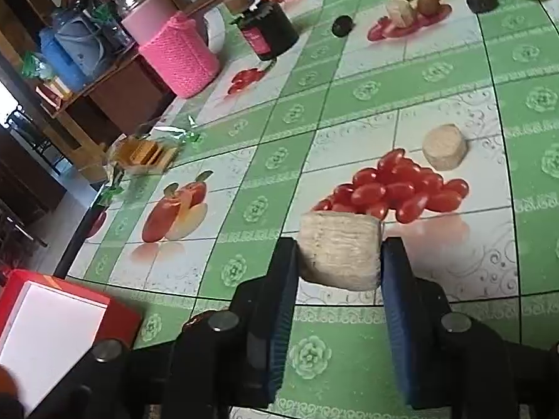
**Question:** The beige chunk at (339, 244) less wide than 0.05 m? Write 1 for yes and 0 for no.
**Answer:** 1

**Question:** Which sits further from the lens, the pink knitted bottle or the beige chunk at (339, 244)?
**Answer:** Farther: the pink knitted bottle

**Question:** Can you estimate how far the pink knitted bottle at (178, 55) is from the beige chunk at (339, 244)? No need to be exact.
**Answer:** Around 0.43 m, point to point.

